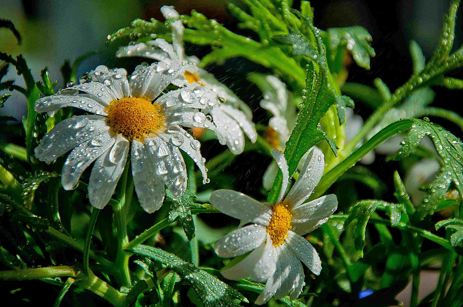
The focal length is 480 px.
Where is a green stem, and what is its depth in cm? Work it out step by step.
Position in the image: (121, 232)
Edge pixels: (122, 284), (127, 161)
Apparent span = sqrt((127 - 122)^2 + (284 - 161)^2) = 123 px
True span ≈ 3.2 cm
Depth = focal length * true span / apparent span = 480 * 3.2 / 123 = 12.5 cm
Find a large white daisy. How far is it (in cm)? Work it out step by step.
Position in the image: (129, 127)
Edge pixels: (35, 149), (231, 127)
Apparent span = sqrt((231 - 35)^2 + (149 - 127)^2) = 197 px
True span ≈ 4.6 cm
Depth = focal length * true span / apparent span = 480 * 4.6 / 197 = 11.2 cm
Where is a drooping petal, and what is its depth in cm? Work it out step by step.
Position in the image: (108, 173)
Edge pixels: (93, 205), (123, 137)
Apparent span = sqrt((123 - 93)^2 + (205 - 137)^2) = 74 px
True span ≈ 1.7 cm
Depth = focal length * true span / apparent span = 480 * 1.7 / 74 = 11.0 cm
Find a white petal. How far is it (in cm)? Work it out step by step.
Position in the image: (69, 135)
Edge pixels: (35, 155), (105, 118)
Apparent span = sqrt((105 - 35)^2 + (155 - 118)^2) = 79 px
True span ≈ 1.8 cm
Depth = focal length * true span / apparent span = 480 * 1.8 / 79 = 10.9 cm
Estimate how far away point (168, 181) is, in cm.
10.8
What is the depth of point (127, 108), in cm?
11.5
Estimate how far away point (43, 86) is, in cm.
13.2
